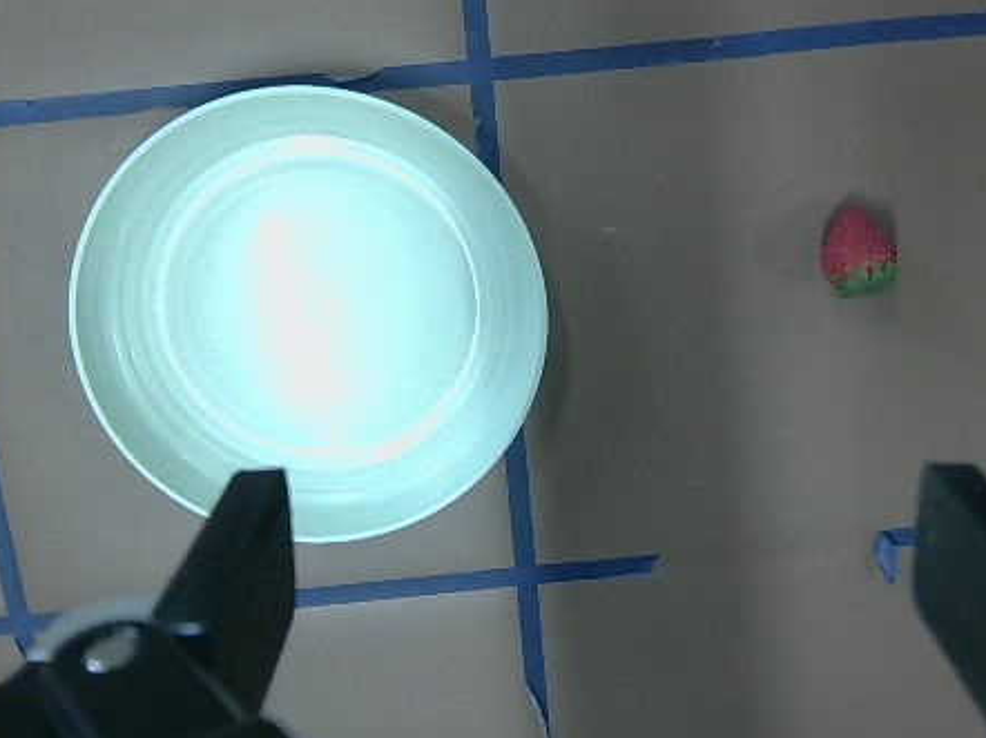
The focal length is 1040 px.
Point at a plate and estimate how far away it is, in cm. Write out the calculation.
Pixel: (308, 299)
Edge pixels: (79, 249), (542, 375)
Size in pixels = √((542 - 79)² + (375 - 249)²) = 480 px
True size ≈ 20.0 cm
Depth = focal length × true size / size in pixels = 1040 × 20.0 / 480 = 43.3 cm
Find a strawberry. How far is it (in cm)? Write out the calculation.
Pixel: (857, 250)
Edge pixels: (822, 251), (895, 251)
Size in pixels = 895 - 822 = 73 px
True size ≈ 3.0 cm
Depth = focal length × true size / size in pixels = 1040 × 3.0 / 73 = 42.7 cm
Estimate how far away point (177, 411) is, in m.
0.458
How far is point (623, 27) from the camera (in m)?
0.437
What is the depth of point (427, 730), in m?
0.512
